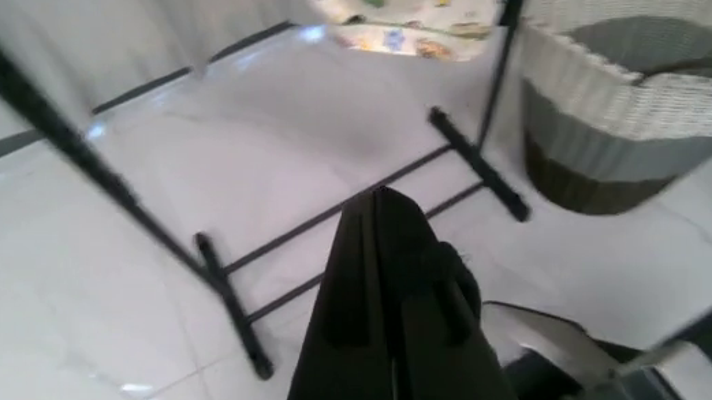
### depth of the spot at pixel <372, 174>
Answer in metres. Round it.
approximately 1.21 m

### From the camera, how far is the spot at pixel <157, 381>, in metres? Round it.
approximately 0.96 m

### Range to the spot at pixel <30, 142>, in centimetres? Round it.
approximately 134 cm

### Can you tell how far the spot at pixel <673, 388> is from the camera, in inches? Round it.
approximately 18 in

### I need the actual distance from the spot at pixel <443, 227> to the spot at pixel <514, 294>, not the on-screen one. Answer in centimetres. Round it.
approximately 23 cm

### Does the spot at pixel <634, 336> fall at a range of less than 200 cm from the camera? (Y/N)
Y

